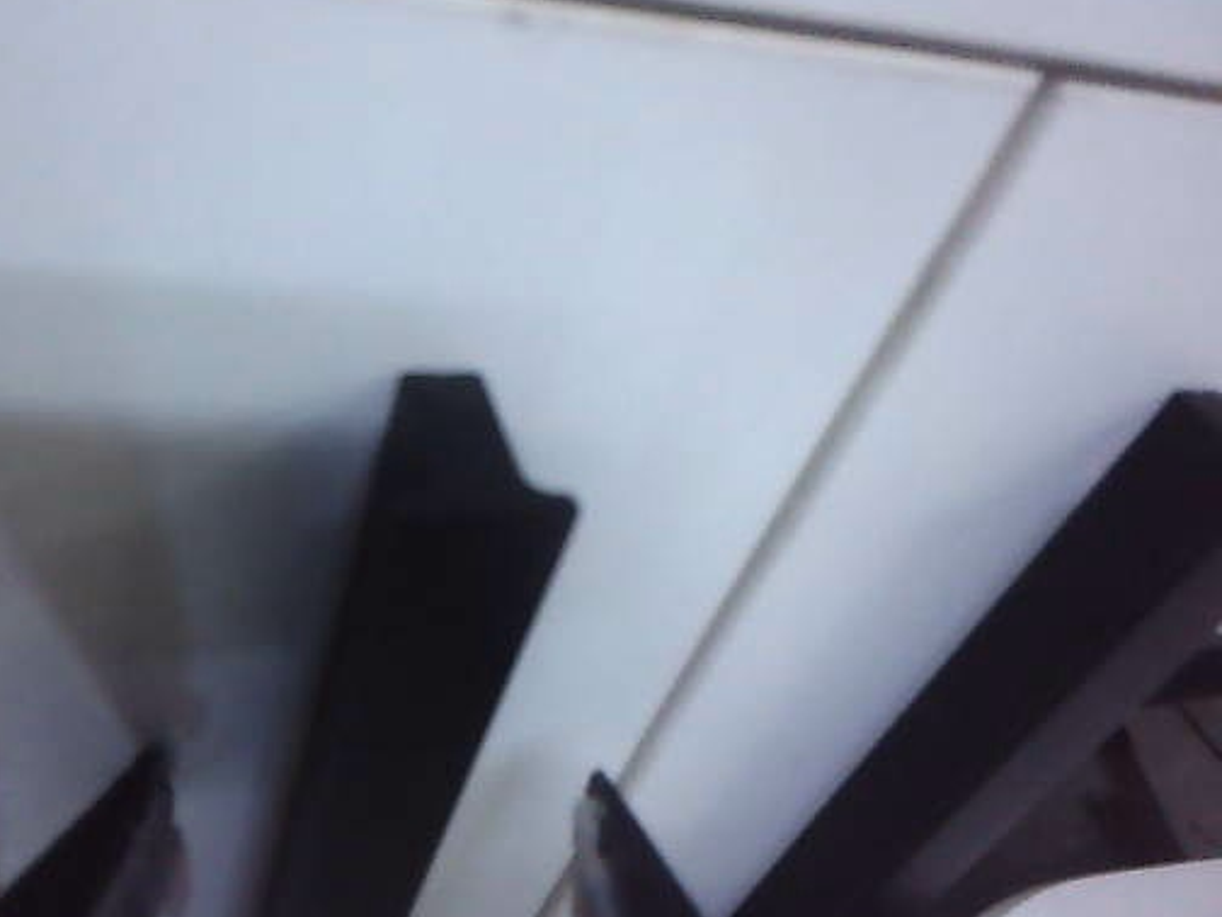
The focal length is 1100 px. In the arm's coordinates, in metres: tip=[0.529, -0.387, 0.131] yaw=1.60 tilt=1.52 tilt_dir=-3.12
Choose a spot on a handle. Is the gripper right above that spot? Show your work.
Handle: at (423, 646)
Going straight down, the gripper lands at: (358, 798)
Gap right in the picture ≈ 0.002 m
Gap up in the picture ≈ -0.004 m
Picture right, in the arm's axes = (cos(yaw), sin(yaw)) = (cos(1.60), sin(1.60)) = (-0.029, 1.000)
Picture up, in the arm's axes = (-sin(yaw), cos(yaw)) = (-1.000, -0.029)
Move = gap right × picture right + gap up × picture up = 0.002 × (-0.029, 1.000) + (-0.004) × (-1.000, -0.029) = (0.004, 0.002) m
Target = tip + move = (0.529, -0.387) + (0.004, 0.002) = (0.533, -0.385) m
Length of the move = √(0.004² + 0.002²) = 0.004 m
Lined up (within 0.02 m)? 0.004 < 0.02, so yes
